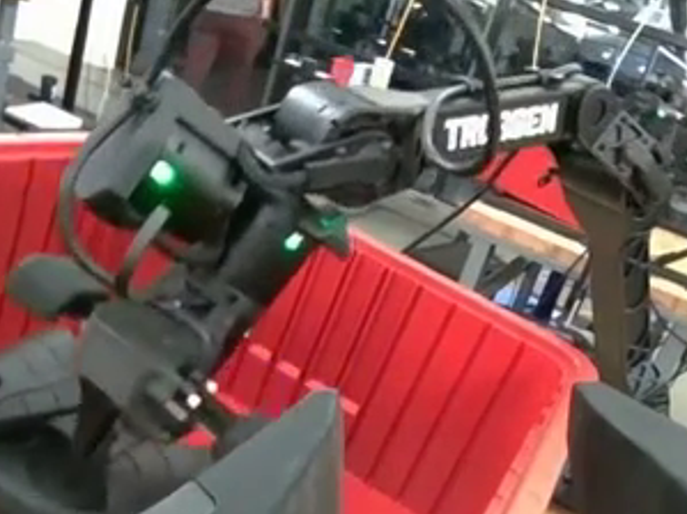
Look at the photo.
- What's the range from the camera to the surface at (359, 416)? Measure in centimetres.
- 65.0 cm
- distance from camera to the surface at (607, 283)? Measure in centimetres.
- 61.6 cm
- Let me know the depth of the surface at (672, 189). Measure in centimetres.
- 54.8 cm
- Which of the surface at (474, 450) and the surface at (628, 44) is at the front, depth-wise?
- The surface at (474, 450)
